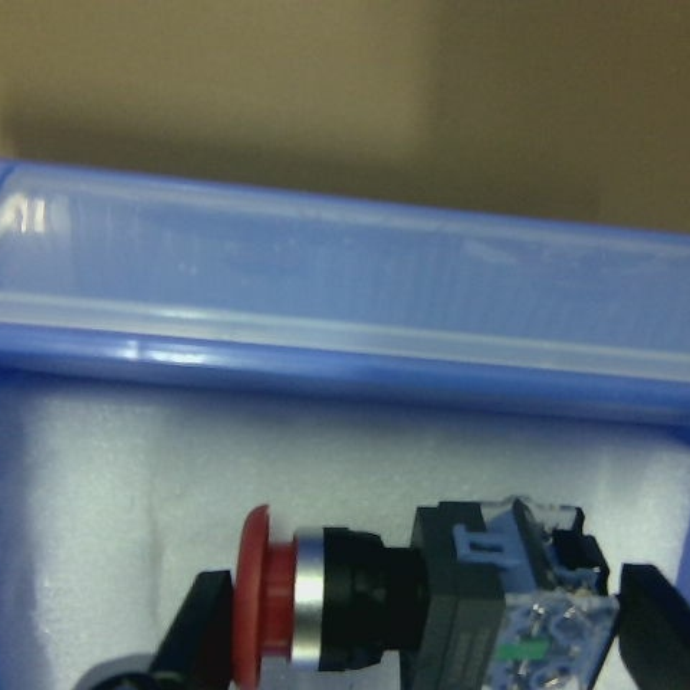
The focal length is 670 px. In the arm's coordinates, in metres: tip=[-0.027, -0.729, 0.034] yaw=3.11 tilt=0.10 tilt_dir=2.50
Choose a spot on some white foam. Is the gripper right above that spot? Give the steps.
White foam: pixel (127, 485)
Spot straight below the gripper: (423, 586)
Error right in the picture ≈ -0.073 m
Error up in the picture ≈ 0.023 m
Picture right, in the arm's axes = (cos(yaw), sin(yaw)) = (cos(3.11), sin(3.11)) = (-1.000, 0.032)
Picture up, in the arm's axes = (-sin(yaw), cos(yaw)) = (-0.032, -1.000)
Move = error right × picture right + error up × picture up = -0.073 × (-1.000, 0.032) + 0.023 × (-0.032, -1.000) = (0.072, -0.025) m
New position = tip + move = (-0.027, -0.729) + (0.072, -0.025) = (0.045, -0.754) m
Length of the move = √(0.072² + (-0.025)²) = 0.076 m
Lined up (within 0.02 m)? 0.076 ≥ 0.02, so no
